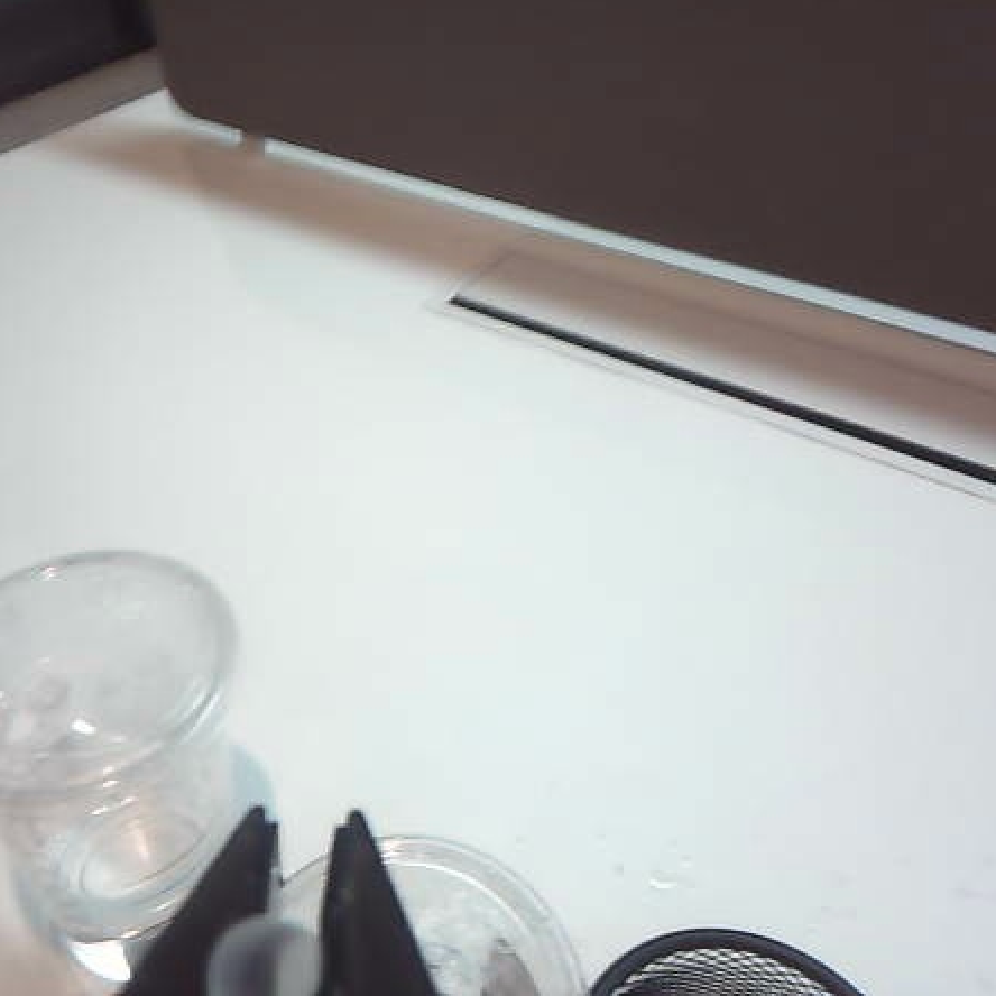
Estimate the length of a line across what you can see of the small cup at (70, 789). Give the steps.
True span ≈ 12.9 cm
Edges: (67, 936), (76, 557)
Span in the image = √((76 - 67)² + (936 - 557)²) = 379 px
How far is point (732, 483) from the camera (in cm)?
58.7
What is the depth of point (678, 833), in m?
0.416
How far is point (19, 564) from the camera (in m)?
0.548
